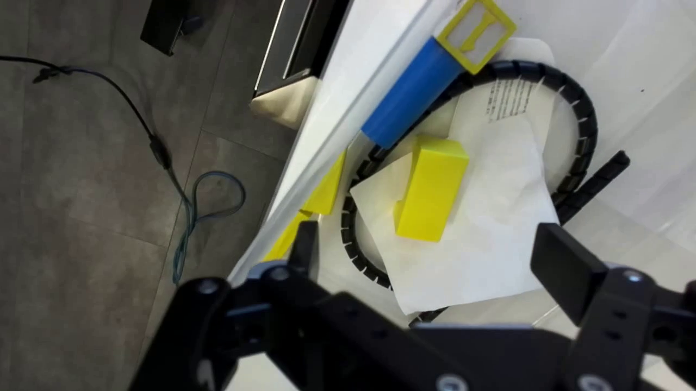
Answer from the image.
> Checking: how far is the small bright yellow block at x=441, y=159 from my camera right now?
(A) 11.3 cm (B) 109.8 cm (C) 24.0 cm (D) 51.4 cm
C
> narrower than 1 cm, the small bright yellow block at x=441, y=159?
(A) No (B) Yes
A
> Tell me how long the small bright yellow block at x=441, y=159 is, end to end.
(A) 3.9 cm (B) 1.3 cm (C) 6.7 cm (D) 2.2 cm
C
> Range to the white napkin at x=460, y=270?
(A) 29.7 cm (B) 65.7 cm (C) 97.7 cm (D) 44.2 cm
A
